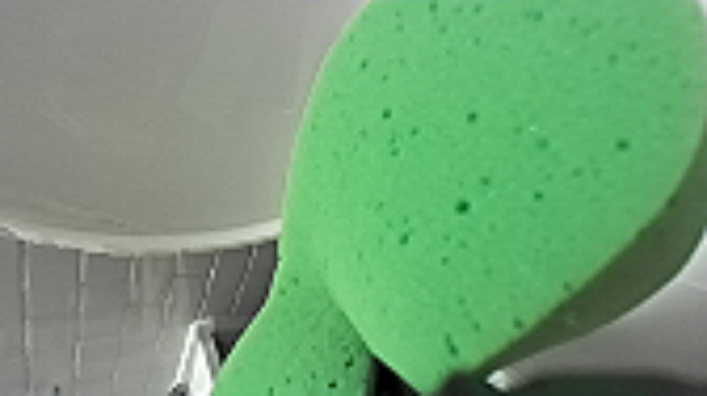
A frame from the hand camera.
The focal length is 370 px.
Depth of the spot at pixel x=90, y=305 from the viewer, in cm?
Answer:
73.3 centimetres
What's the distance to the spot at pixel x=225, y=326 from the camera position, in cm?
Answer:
93.1 centimetres
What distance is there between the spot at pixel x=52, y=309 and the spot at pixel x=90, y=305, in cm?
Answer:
6.0 centimetres
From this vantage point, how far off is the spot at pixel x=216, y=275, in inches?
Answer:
32.9 inches
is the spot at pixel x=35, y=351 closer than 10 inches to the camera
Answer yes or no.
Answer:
No
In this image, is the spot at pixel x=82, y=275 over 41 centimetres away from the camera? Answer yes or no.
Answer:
Yes
